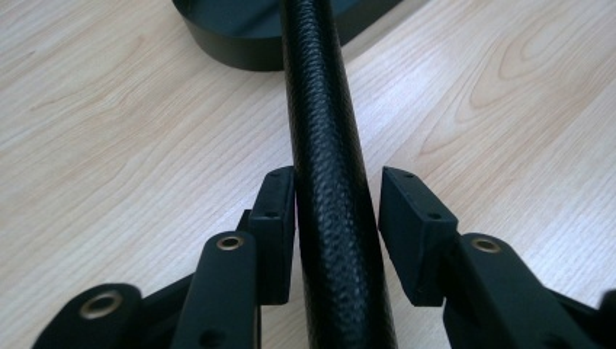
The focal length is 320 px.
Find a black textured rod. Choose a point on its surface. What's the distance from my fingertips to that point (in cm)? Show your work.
Where the fingertips would meet: pixel (335, 195), depth ≈ 11.4 cm
Black textured rod: pixel (347, 301), depth ≈ 7.7 cm
Forward = object depth - fingertip depth = 7.7 - 11.4 = -3.7 cm
Right of the fingertips ≈ 0.0 cm
Down from the fingertips ≈ 2.4 cm
Distance = √(forward² + right² + down²) = √((-3.7)² + 0.0² + 2.4²) = 4.4 cm
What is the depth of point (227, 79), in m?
0.226
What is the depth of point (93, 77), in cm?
24.2
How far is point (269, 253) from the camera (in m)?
0.078
